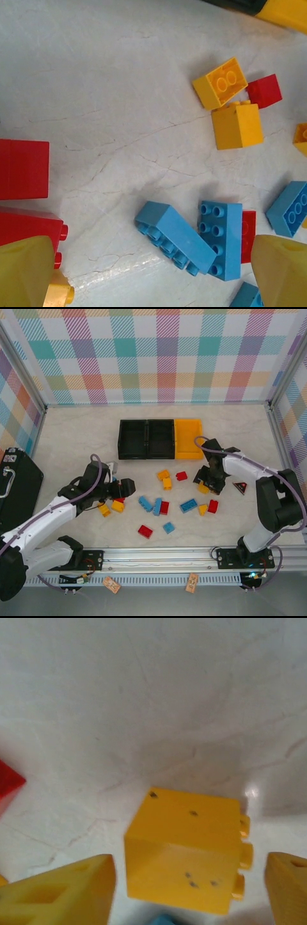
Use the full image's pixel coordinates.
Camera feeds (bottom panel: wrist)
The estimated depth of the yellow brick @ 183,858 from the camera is 8.1 cm.
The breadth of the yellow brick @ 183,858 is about 4.4 cm.
